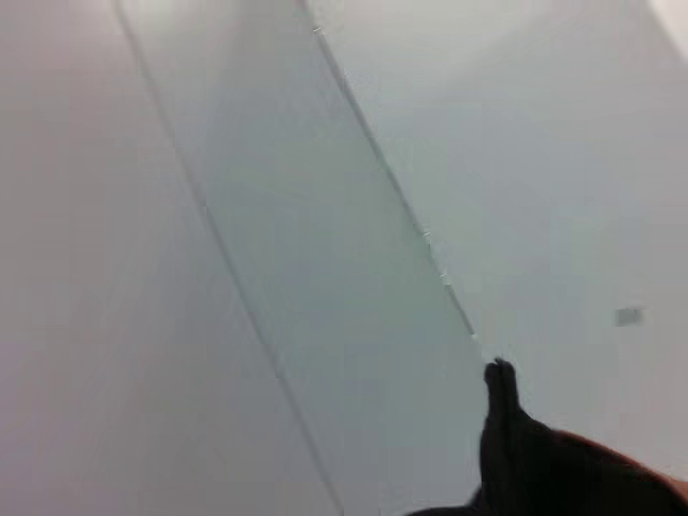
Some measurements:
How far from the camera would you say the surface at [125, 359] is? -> 56.0 cm.
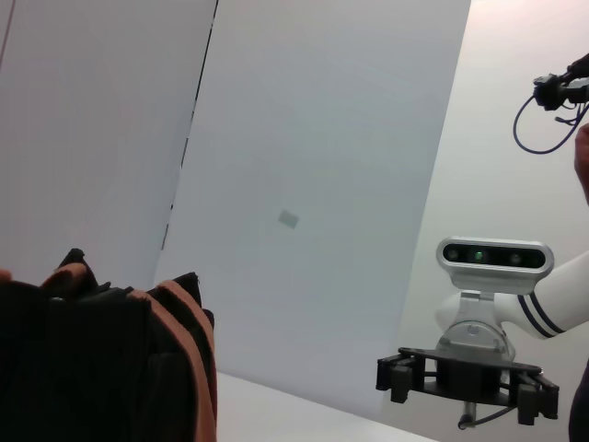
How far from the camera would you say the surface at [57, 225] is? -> 67.1 cm.
